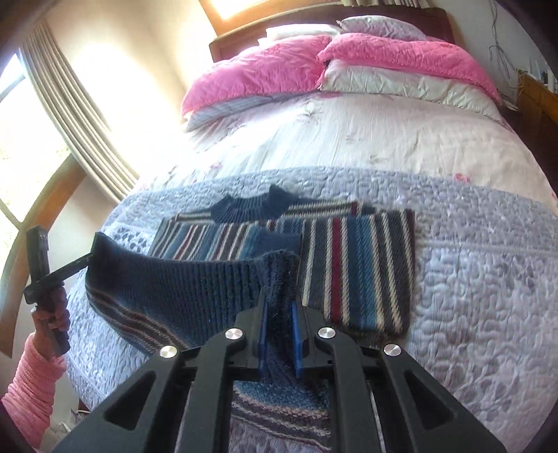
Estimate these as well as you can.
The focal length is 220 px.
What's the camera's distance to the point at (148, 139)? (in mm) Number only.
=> 1356
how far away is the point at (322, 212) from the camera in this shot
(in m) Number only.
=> 0.341
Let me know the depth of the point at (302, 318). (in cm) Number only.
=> 8.8
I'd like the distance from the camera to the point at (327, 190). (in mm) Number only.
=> 371
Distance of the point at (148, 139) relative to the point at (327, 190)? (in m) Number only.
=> 1.657
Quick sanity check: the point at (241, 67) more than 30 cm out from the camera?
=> yes
